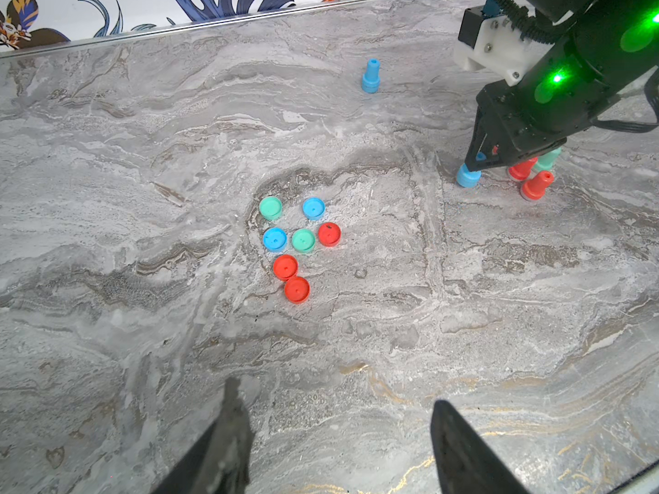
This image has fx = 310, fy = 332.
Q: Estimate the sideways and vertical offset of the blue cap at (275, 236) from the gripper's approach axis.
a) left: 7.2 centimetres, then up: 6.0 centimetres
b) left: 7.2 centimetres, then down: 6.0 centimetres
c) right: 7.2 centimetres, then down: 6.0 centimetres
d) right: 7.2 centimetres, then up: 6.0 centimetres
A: b
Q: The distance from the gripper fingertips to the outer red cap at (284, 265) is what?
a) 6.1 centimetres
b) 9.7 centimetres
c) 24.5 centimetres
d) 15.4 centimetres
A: c
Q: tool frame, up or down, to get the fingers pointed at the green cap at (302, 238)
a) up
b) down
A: b
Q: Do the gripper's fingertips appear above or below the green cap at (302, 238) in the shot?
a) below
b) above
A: a
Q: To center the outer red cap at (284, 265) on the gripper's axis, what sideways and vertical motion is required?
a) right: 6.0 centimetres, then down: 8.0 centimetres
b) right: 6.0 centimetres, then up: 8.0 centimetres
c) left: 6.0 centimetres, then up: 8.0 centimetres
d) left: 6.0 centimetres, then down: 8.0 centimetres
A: d
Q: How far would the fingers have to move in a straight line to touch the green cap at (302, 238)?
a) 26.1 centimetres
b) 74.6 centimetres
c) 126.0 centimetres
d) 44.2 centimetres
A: a
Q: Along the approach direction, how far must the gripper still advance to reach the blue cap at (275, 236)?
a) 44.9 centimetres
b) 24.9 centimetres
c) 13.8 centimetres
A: b
